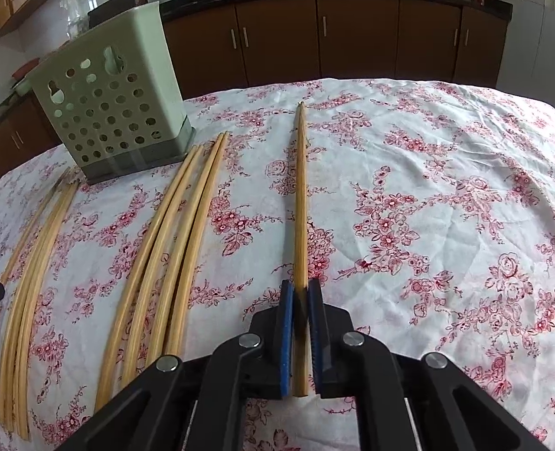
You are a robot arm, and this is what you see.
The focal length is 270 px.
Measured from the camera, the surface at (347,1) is 89 cm away.
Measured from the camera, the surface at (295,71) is 120 cm away.
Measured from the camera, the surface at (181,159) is 23 cm away.
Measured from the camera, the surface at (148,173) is 23 cm away.
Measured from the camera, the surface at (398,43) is 103 cm away.
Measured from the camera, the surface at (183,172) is 21 cm away.
